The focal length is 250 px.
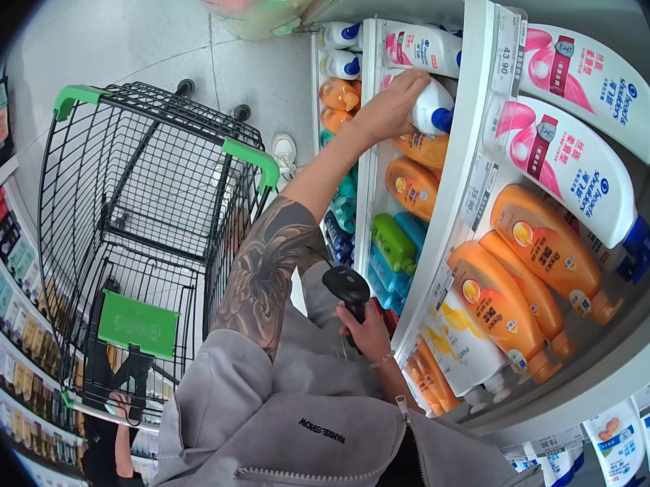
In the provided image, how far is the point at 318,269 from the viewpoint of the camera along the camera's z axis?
2.156ft

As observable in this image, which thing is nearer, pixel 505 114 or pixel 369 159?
pixel 505 114

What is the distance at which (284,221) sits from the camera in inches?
10.68

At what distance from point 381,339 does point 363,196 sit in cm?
39.2

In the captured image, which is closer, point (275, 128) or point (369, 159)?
point (369, 159)

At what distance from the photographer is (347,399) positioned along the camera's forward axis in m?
0.233

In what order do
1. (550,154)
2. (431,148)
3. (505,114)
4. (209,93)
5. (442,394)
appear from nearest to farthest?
(550,154)
(505,114)
(431,148)
(442,394)
(209,93)

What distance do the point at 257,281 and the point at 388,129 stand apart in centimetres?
28.7

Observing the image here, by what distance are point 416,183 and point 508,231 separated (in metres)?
0.255

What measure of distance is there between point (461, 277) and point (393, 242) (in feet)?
0.937

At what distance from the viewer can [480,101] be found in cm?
20.7

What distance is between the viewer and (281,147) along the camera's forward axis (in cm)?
96.6

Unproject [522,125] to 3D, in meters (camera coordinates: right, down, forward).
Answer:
(0.198, -0.123, 0.175)

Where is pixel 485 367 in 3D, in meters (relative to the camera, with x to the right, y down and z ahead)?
(0.262, 0.207, 0.315)

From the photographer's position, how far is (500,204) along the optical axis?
31.5 centimetres

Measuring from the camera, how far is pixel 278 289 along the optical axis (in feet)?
0.839

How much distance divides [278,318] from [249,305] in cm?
3.3

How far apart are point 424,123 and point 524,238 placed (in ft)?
0.754

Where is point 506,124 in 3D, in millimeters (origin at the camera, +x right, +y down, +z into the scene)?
(191, -129, 193)

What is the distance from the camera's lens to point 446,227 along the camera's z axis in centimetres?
33.1

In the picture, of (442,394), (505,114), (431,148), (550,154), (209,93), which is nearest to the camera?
(550,154)

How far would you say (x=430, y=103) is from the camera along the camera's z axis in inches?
12.39

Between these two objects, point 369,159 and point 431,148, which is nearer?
point 431,148
